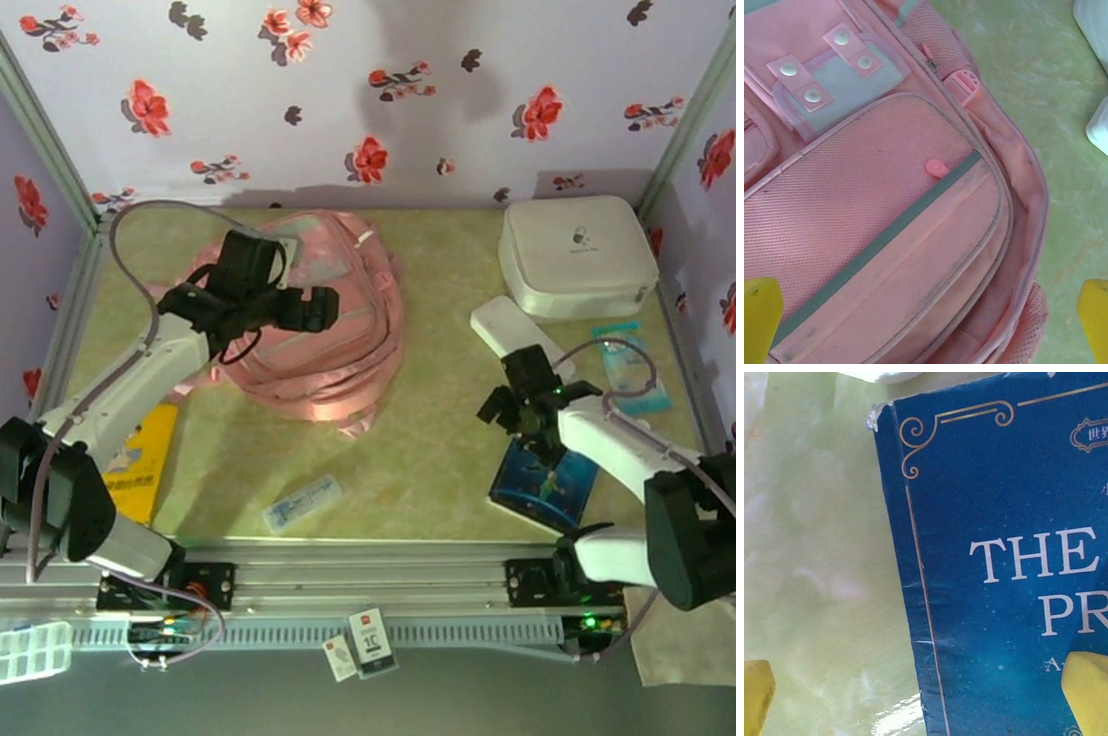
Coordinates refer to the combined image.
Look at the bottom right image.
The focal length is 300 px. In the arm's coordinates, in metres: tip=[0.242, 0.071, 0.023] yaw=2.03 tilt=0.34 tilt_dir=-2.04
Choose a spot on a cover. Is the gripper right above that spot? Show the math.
Cover: at (1024, 562)
Going straight down, the gripper lands at: (922, 658)
Error right in the image ≈ 0.032 m
Error up in the image ≈ 0.035 m
Image right, in the arm's axes = (cos(yaw), sin(yaw)) = (cos(2.03), sin(2.03)) = (-0.443, 0.896)
Image up, in the arm's axes = (-sin(yaw), cos(yaw)) = (-0.896, -0.443)
Move = error right × image right + error up × image up = 0.032 × (-0.443, 0.896) + 0.035 × (-0.896, -0.443) = (-0.046, 0.013) m
New position = tip + move = (0.242, 0.071) + (-0.046, 0.013) = (0.196, 0.084) m
Length of the move = √((-0.046)² + 0.013²) = 0.048 m
Lined up (within 0.02 m)? 0.048 ≥ 0.02, so no
